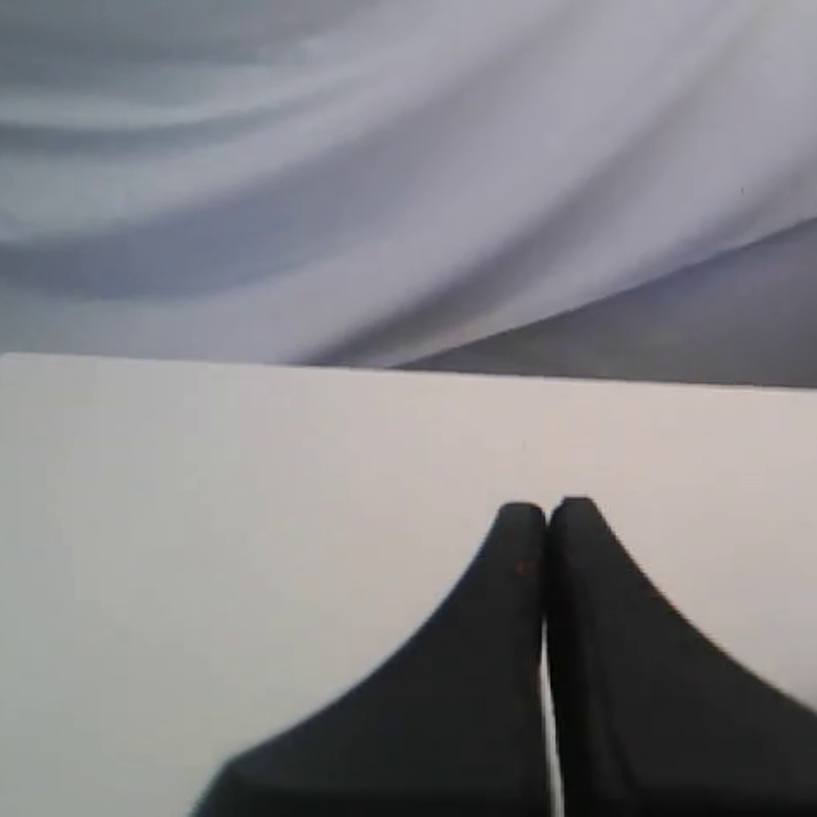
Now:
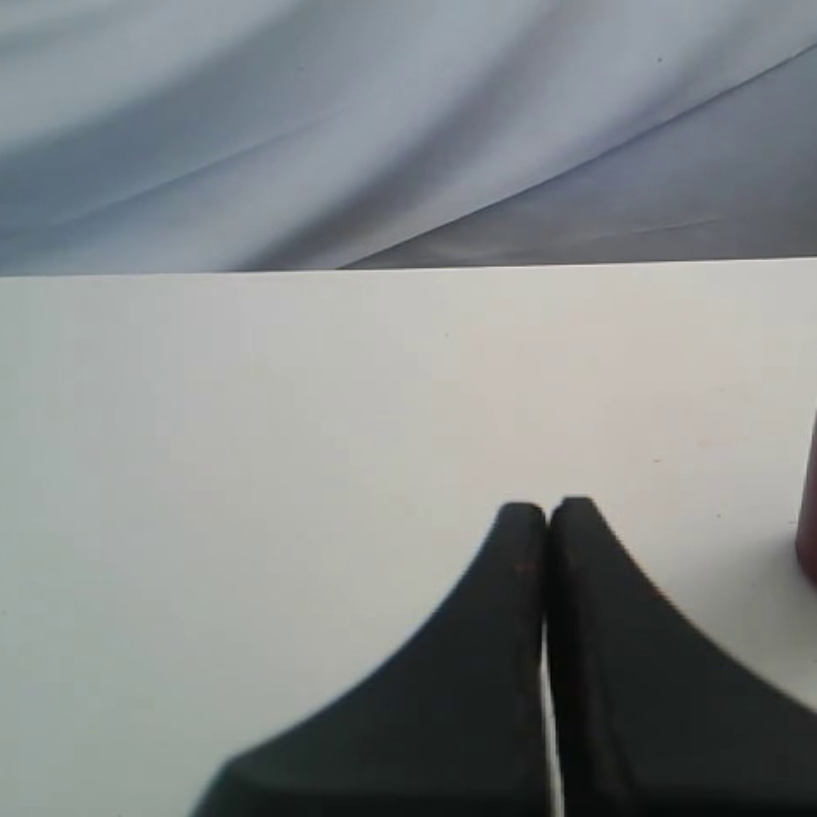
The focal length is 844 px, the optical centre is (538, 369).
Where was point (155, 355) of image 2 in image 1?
[250, 440]
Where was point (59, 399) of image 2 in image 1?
[159, 477]
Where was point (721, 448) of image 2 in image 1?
[797, 584]
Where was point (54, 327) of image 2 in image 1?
[158, 406]
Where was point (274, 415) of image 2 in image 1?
[358, 510]
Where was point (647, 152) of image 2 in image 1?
[721, 273]
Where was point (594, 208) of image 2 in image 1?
[665, 323]
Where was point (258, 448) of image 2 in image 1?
[342, 541]
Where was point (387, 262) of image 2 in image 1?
[461, 360]
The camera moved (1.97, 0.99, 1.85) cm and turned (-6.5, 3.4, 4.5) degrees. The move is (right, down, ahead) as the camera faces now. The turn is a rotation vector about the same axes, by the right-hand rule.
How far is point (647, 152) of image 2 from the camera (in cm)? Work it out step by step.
Match in image 1: (721, 273)
Lens distortion: small
Corrected for the turn = (721, 273) rotated by (6.5, -3.4, -4.5) degrees = (660, 164)
Parallax in x = 660 − 647 = 13 px
Pixels from centre = 660 − 538 = 122 px
Depth = (focal length × move right − pixels from centre × move ahead) ÷ parallax = (844 × 1.97 − 122 × 1.85) ÷ 13 = (1662.68 − 225.7) ÷ 13 = 1436.98 ÷ 13 = 110.5 cm
